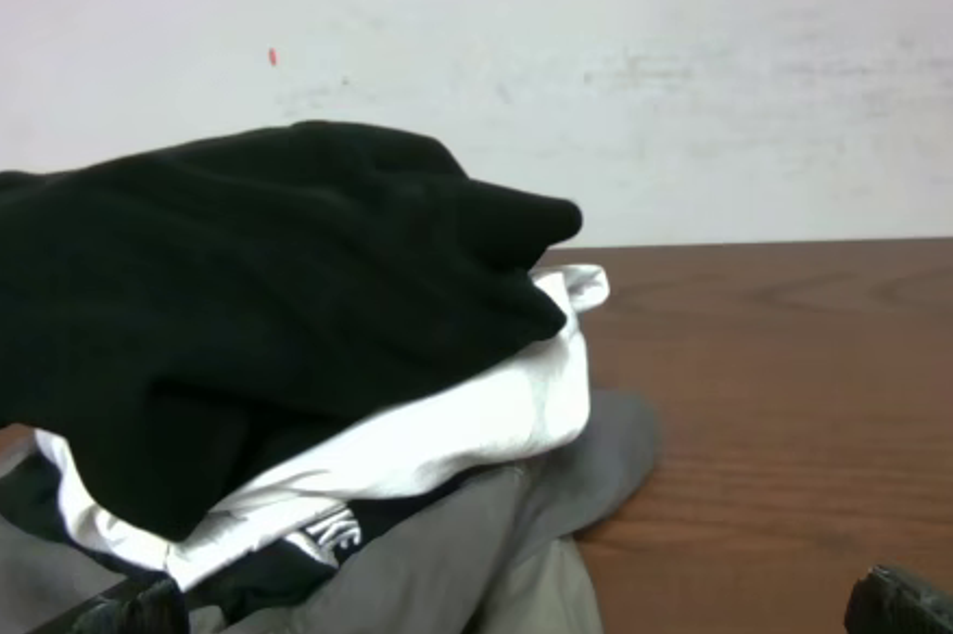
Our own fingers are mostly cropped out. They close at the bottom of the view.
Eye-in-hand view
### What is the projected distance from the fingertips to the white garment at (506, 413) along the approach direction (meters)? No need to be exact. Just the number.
0.13

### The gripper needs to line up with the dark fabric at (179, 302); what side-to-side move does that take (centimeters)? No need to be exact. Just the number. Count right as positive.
-9

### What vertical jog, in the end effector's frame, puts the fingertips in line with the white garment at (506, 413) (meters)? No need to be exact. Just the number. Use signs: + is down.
0.05

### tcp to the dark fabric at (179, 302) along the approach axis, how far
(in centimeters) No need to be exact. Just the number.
11

